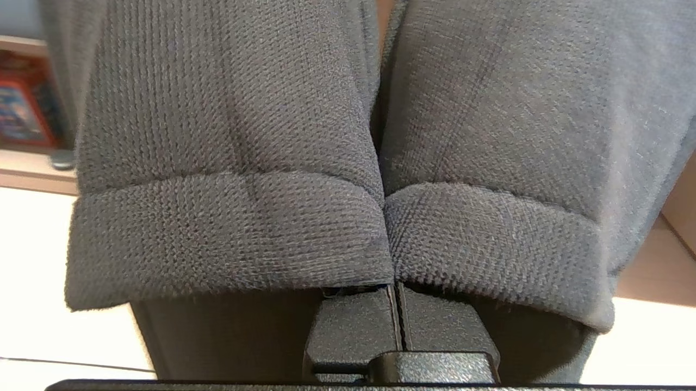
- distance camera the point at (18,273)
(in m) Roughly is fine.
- 0.79 m
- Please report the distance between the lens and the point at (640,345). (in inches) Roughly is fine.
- 31 in
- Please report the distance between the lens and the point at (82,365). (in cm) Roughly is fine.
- 67 cm
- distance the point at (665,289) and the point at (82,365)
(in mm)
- 1362 mm
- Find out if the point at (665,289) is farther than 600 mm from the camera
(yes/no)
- yes
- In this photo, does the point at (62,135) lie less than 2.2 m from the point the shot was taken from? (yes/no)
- yes
